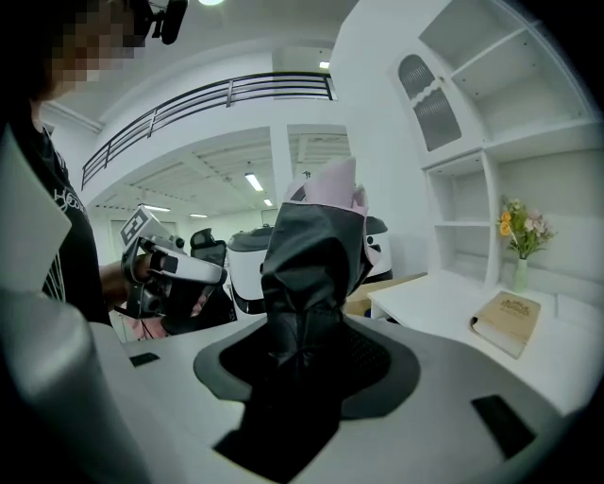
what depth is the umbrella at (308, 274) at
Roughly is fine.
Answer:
It's 0.09 m away.
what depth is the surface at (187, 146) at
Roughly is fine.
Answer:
It's 1.40 m away.
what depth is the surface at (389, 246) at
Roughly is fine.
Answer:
It's 1.01 m away.
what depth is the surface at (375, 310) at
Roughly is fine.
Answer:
It's 0.54 m away.
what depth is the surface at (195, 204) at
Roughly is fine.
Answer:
It's 3.87 m away.
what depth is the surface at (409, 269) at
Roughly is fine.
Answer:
It's 1.01 m away.
